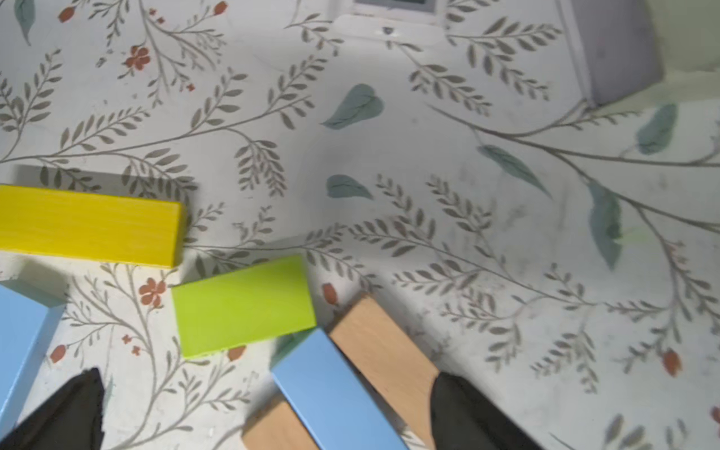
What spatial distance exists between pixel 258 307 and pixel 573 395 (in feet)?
0.485

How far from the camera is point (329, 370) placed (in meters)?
0.174

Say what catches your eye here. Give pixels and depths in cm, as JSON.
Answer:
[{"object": "green block", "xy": [243, 304], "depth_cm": 16.6}]

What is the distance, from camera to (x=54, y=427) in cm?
6.8

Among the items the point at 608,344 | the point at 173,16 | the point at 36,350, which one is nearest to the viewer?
the point at 36,350

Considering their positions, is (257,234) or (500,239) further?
(500,239)

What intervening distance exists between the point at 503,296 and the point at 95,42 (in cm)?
24.0

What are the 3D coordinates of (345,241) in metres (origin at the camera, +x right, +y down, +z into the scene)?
(-0.009, 0.007, 0.191)

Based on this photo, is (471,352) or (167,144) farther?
(471,352)

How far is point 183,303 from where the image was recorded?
0.160 m

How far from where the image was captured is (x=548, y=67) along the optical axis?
0.711ft

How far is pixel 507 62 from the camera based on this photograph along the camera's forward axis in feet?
0.698

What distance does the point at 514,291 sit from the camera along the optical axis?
0.676ft

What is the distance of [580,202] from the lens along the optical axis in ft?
0.705

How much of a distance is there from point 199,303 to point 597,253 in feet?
0.620

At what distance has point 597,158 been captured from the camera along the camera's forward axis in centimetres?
21.8

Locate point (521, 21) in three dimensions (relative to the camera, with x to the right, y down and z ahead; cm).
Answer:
(8.2, -10.2, 21.6)
